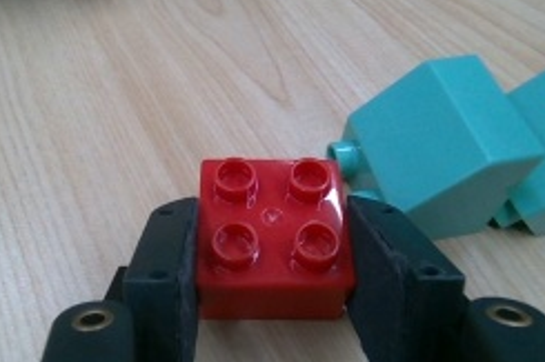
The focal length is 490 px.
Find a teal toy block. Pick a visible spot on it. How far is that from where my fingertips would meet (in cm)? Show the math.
Where the fingertips would meet: at (271, 230), depth: about 11.2 cm
Teal toy block: at (439, 147), depth: about 10.4 cm
Ahead = object depth - fingertip depth = 10.4 - 11.2 = -0.8 cm
Right of the fingertips: about 3.6 cm
Down from the fingertips: about -1.8 cm
Distance = sqrt(ahead^2 + right^2 + down^2) = sqrt((-0.8)^2 + 3.6^2 + (-1.8)^2) = 4.1 cm
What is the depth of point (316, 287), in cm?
8.1
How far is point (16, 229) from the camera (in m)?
0.121
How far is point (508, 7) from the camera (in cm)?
17.6
